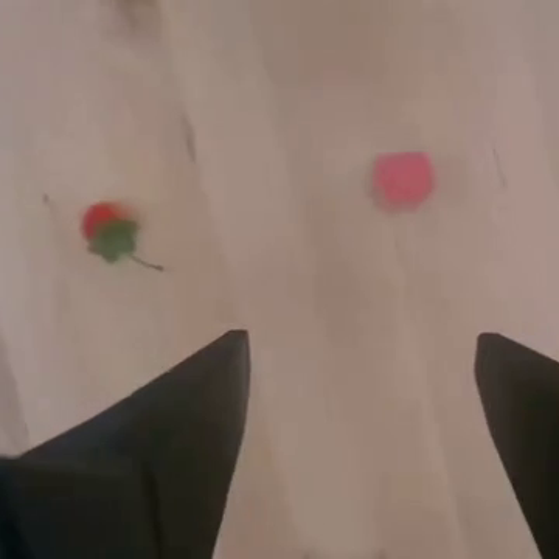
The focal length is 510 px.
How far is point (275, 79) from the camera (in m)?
0.283
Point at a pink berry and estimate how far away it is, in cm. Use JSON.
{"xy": [404, 177], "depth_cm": 28.0}
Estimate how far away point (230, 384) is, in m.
0.088
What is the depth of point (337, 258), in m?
0.285
